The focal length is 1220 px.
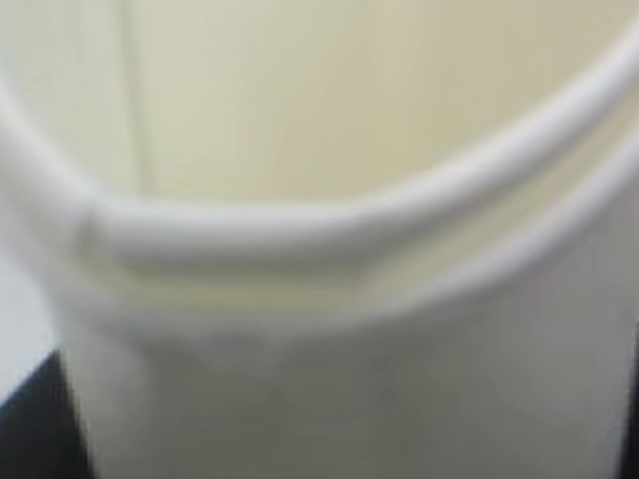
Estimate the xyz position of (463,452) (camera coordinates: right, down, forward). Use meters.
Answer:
(0.010, 0.014, 0.084)

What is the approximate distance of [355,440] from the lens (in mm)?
80

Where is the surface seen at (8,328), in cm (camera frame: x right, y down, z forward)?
(-8.1, 2.3, 33.0)

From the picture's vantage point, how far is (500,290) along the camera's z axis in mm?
77

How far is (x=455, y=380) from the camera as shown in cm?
7.9

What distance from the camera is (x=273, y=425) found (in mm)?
79

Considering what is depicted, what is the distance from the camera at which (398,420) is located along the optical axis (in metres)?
0.080

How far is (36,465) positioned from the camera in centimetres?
9.4

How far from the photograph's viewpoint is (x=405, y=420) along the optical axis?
80 millimetres

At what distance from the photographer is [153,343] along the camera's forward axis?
7.6 cm

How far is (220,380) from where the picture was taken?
0.252 feet
